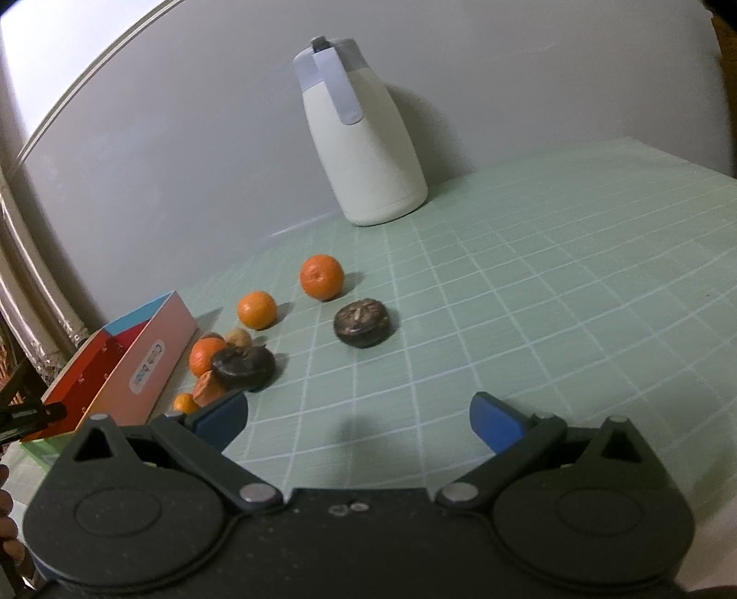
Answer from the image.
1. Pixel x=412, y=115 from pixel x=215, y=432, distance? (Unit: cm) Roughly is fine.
Approximately 53 centimeters.
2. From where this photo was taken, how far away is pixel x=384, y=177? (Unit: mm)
415 millimeters, roughly.
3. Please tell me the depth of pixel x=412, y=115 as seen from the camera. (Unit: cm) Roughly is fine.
It's roughly 48 centimeters from the lens.
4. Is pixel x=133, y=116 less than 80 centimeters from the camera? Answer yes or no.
yes
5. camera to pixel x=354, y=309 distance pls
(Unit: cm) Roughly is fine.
I'd estimate 25 centimeters.
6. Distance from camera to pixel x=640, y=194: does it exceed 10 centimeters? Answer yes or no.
yes
